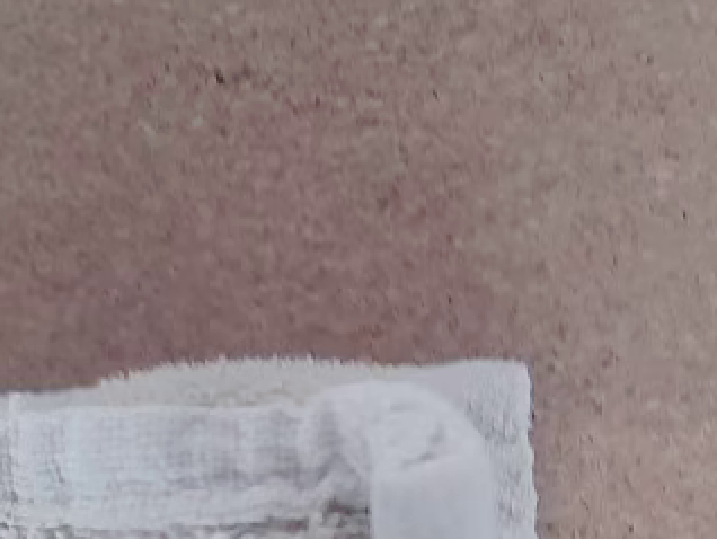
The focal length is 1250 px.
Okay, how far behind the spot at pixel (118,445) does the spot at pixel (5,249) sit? by 6.2cm
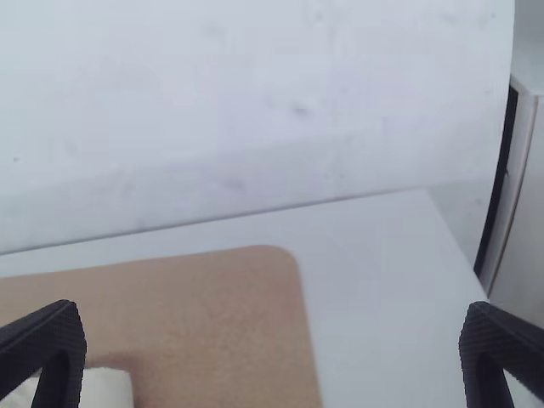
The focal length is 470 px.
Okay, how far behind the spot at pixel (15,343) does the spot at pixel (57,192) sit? by 48.8cm
